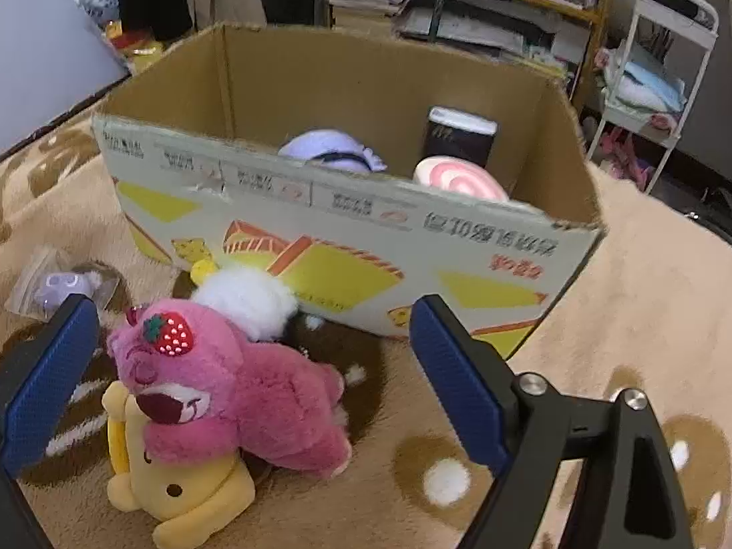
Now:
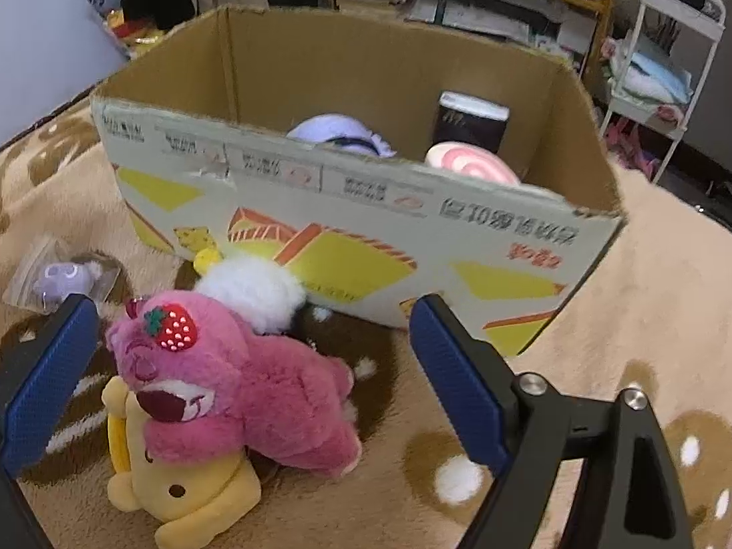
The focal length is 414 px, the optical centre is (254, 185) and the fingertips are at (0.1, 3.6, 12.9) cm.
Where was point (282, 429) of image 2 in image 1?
[274, 430]
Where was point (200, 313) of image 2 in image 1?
[196, 321]
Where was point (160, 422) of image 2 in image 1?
[159, 424]
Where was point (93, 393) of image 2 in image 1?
[93, 397]
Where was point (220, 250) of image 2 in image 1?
[216, 261]
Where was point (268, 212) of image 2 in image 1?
[262, 225]
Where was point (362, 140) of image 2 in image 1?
[354, 155]
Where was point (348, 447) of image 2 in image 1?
[338, 449]
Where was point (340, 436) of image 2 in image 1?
[331, 439]
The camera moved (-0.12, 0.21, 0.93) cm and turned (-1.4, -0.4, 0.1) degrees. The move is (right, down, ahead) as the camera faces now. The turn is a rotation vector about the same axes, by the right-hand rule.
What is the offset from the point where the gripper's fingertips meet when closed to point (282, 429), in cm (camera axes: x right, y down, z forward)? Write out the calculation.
Match in image 1: (274, 430)
Lens distortion: too large to triangulate
Estimated depth ≈ 13.5 cm
Right of the camera ≈ 1.1 cm
Down from the camera ≈ 9.1 cm
From the fingertips = (right, down, depth) - fingertips = (1.1, 9.1, 13.5) - (0.1, 3.6, 12.9) = (1.0, 5.5, 0.6) cm
Between the fingers? no
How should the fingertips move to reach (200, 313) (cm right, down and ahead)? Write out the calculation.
Match in image 1: (196, 321)
Lens distortion: small
Corrected for the turn = (196, 321) rotated by (1.4, 0.4, -0.1) degrees = (200, 310)
Shift in y = 310 - 313 = -3 px, too small to triangulate
Estimated depth ≈ 14.3 cm
Right of the camera ≈ -1.9 cm
Down from the camera ≈ 4.6 cm
From the fingertips = (right, down, depth) - fingertips = (-1.9, 4.6, 14.3) - (0.1, 3.6, 12.9) = (-2.0, 1.0, 1.4) cm
Between the fingers? maybe
